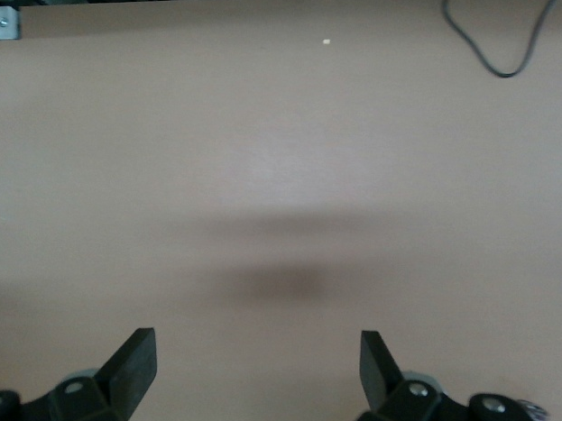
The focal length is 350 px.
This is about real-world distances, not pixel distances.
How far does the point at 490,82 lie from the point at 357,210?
232 millimetres

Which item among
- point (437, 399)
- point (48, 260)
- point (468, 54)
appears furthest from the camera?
point (48, 260)

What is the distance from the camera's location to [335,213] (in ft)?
1.488

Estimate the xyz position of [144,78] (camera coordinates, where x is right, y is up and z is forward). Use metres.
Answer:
(-0.177, 0.171, 0.454)

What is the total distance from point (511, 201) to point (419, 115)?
0.162 m

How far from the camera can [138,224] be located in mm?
466

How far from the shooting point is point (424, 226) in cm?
45.0

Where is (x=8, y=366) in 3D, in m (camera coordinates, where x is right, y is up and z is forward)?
(-0.379, -0.218, 0.486)

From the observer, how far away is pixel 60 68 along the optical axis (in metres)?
0.458

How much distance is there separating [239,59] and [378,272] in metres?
0.329

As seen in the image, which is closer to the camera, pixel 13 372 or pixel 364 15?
pixel 364 15

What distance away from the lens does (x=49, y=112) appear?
463 millimetres

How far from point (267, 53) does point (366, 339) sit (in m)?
0.401

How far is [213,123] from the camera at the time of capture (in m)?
0.454

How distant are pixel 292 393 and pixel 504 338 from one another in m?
0.291

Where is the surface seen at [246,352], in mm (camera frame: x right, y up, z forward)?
(-46, -193, 470)

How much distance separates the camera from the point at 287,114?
449 mm

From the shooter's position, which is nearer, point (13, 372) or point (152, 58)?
point (152, 58)

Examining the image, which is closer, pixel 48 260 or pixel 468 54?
pixel 468 54

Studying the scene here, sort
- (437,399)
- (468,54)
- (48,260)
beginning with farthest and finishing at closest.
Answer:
1. (48,260)
2. (468,54)
3. (437,399)

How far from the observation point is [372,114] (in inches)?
17.49

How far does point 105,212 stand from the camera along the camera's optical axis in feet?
1.532

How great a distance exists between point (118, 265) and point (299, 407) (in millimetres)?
313
